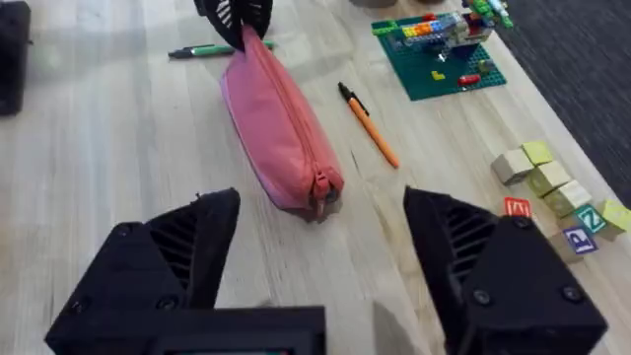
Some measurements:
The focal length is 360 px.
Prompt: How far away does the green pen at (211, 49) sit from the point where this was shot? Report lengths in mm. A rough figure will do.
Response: 508 mm

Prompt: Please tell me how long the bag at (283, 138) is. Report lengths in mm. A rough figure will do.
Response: 213 mm

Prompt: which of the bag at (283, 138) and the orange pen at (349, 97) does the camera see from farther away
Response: the orange pen

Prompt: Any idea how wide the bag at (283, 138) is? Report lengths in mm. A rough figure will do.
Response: 86 mm

